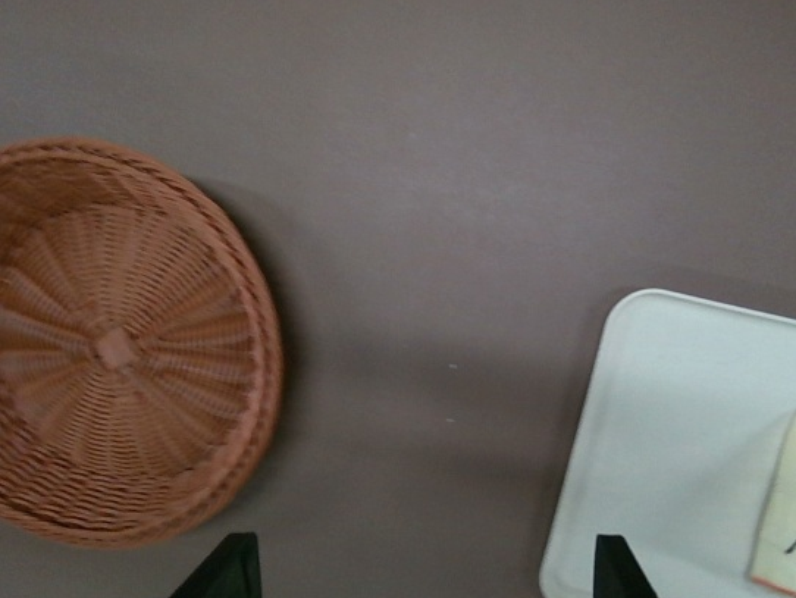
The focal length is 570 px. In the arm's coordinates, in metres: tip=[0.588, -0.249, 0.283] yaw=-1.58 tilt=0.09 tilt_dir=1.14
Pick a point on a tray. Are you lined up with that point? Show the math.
Tray: at (661, 440)
Going straight down, the gripper lands at: (484, 379)
Error right in the image ≈ 0.134 m
Error up in the image ≈ -0.047 m
Image right, in the arm's axes = (cos(yaw), sin(yaw)) = (cos(-1.58), sin(-1.58)) = (-0.009, -1.000)
Image up, in the arm's axes = (-sin(yaw), cos(yaw)) = (1.000, -0.009)
Move = error right × image right + error up × image up = 0.134 × (-0.009, -1.000) + (-0.047) × (1.000, -0.009) = (-0.048, -0.134) m
Target = tip + move = (0.588, -0.249) + (-0.048, -0.134) = (0.540, -0.383) m
Length of the move = √((-0.048)² + (-0.134)²) = 0.142 m
Lined up (within 0.02 m)? 0.142 ≥ 0.02, so no
